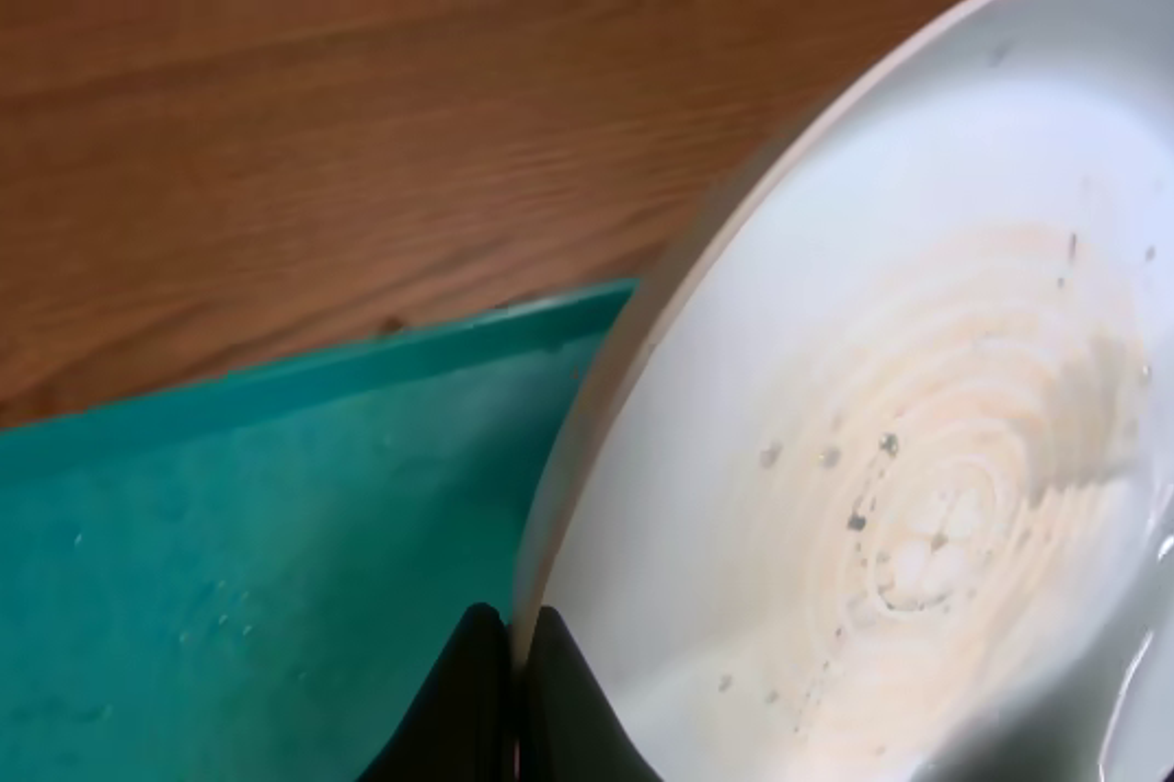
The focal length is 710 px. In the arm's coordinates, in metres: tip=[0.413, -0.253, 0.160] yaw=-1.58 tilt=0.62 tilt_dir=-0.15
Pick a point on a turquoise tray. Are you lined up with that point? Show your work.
Turquoise tray: at (141, 592)
Going straight down, the gripper lands at: (464, 554)
Gap right in the image ≈ -0.109 m
Gap up in the image ≈ -0.014 m
Image right, in the arm's axes = (cos(yaw), sin(yaw)) = (cos(-1.58), sin(-1.58)) = (-0.009, -1.000)
Image up, in the arm's axes = (-sin(yaw), cos(yaw)) = (1.000, -0.009)
Move = gap right × image right + gap up × image up = -0.109 × (-0.009, -1.000) + (-0.014) × (1.000, -0.009) = (-0.013, 0.109) m
New position = tip + move = (0.413, -0.253) + (-0.013, 0.109) = (0.400, -0.144) m
Distance to move = √((-0.013)² + 0.109²) = 0.110 m
Lined up (within 0.02 m)? 0.110 ≥ 0.02, so no
